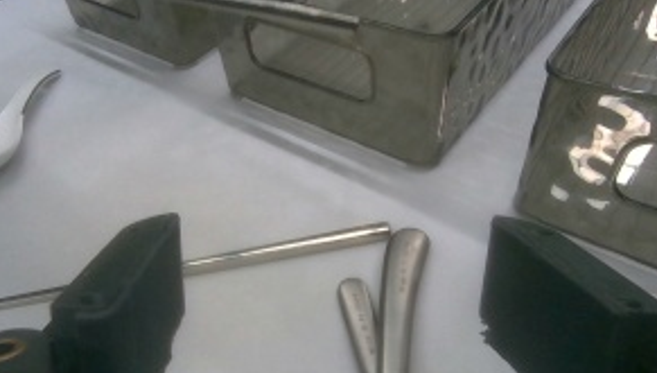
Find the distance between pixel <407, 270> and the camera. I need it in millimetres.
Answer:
~217 mm
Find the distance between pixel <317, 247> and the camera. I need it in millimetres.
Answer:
~232 mm
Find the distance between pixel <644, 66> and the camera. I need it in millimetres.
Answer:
~314 mm
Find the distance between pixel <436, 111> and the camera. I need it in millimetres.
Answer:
~238 mm
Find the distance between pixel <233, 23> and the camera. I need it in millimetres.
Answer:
~279 mm
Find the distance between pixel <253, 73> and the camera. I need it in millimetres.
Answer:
~298 mm
